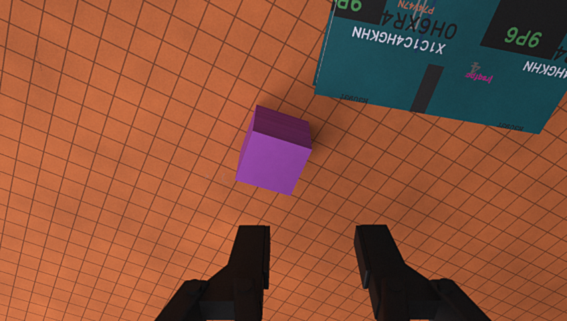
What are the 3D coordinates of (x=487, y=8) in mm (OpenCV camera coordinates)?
(89, -66, 164)

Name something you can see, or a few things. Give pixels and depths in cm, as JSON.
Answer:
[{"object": "cube", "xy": [274, 150], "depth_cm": 18.2}]

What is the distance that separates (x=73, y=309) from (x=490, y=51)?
33.5 centimetres

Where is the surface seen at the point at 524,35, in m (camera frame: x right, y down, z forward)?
(0.109, -0.057, 0.170)

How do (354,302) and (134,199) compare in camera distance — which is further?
(354,302)

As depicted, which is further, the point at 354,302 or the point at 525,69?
the point at 354,302

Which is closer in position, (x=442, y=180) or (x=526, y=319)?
(x=442, y=180)

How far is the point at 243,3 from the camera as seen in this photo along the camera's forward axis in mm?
175

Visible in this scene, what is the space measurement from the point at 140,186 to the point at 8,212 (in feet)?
0.304

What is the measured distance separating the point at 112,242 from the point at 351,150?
0.568 feet

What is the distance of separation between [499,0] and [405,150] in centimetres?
8.7

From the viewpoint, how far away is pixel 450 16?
0.543ft

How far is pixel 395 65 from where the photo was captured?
6.99 inches

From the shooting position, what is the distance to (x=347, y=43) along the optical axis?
6.76 inches

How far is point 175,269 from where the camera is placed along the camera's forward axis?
272 millimetres

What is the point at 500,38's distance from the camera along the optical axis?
17.1 centimetres

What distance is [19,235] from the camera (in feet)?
0.833

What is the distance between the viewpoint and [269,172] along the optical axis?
0.189 metres
